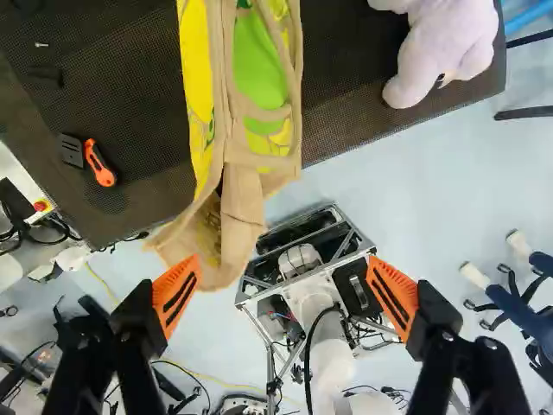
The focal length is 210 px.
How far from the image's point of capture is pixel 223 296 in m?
1.439

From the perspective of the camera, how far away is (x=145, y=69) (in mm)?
387

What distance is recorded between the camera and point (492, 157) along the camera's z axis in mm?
1168

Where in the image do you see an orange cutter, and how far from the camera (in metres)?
[100,165], 0.432 metres

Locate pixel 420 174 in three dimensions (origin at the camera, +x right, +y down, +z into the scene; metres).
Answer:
(0.782, -0.240, 1.182)

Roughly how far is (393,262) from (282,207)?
86.4cm

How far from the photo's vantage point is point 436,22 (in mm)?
305

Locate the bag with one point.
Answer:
(260,78)

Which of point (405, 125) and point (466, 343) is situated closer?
point (466, 343)

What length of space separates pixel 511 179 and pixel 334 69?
1.513 meters

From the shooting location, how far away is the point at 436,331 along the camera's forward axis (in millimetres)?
108

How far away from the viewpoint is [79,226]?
1.623 ft

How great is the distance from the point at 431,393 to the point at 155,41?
57.3cm

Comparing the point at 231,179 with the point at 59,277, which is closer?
the point at 231,179

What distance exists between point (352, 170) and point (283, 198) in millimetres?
416

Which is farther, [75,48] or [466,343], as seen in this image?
[75,48]

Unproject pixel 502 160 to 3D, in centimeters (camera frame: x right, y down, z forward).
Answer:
(127.5, -32.5, 117.7)

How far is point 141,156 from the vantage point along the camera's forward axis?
447mm

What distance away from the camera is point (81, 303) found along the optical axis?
1361 mm
